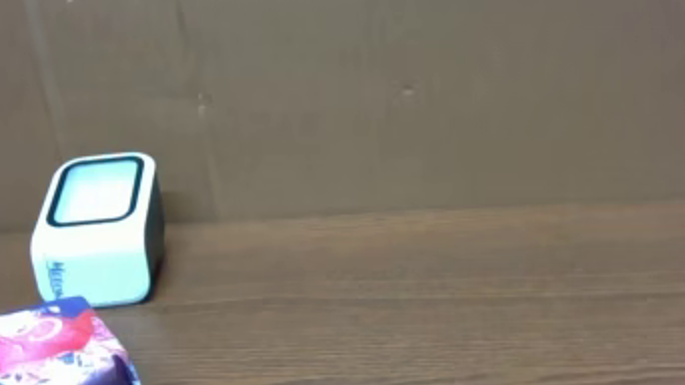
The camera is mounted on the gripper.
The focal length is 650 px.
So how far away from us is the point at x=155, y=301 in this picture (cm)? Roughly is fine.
About 51cm.
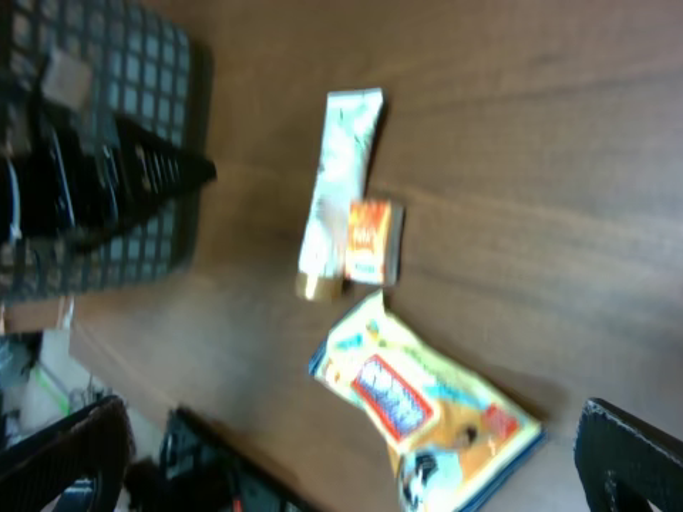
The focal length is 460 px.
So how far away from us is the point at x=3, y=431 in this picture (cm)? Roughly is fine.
About 355cm.
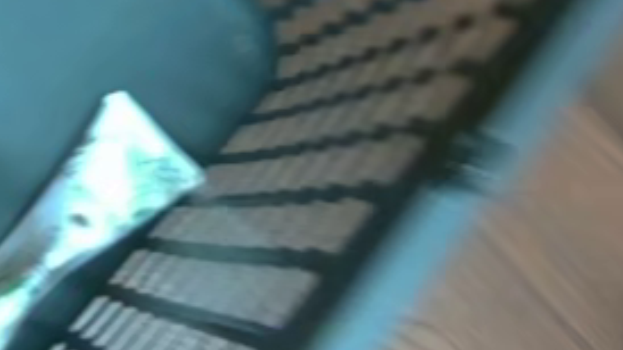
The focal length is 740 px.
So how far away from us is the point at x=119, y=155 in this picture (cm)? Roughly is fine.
About 43cm.
